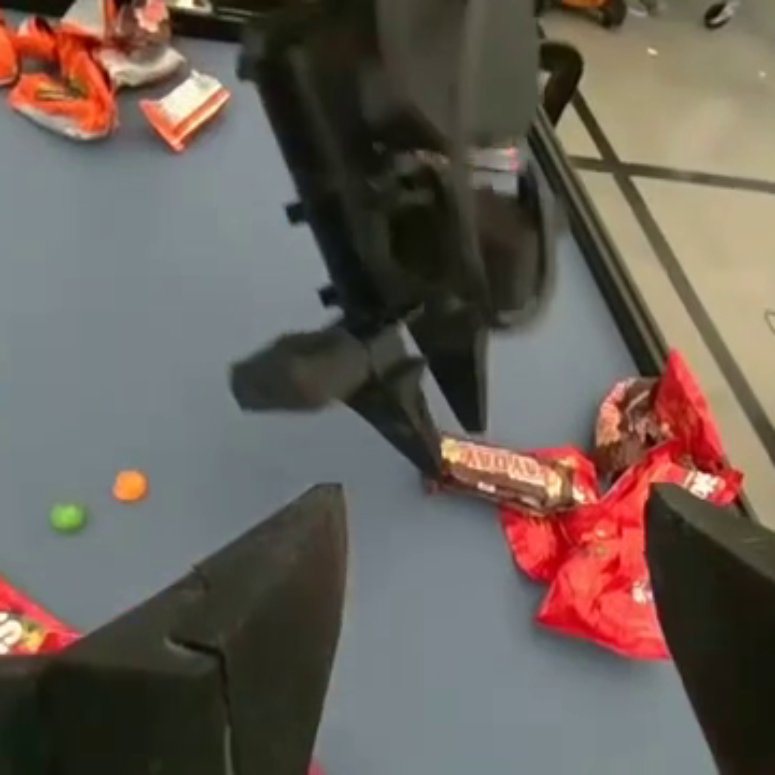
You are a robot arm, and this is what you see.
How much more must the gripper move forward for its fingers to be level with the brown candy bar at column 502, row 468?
263 mm more.
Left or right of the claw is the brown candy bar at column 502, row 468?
That's right.
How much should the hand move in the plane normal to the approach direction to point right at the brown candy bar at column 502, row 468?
Move 31 mm to the right and 127 mm down.
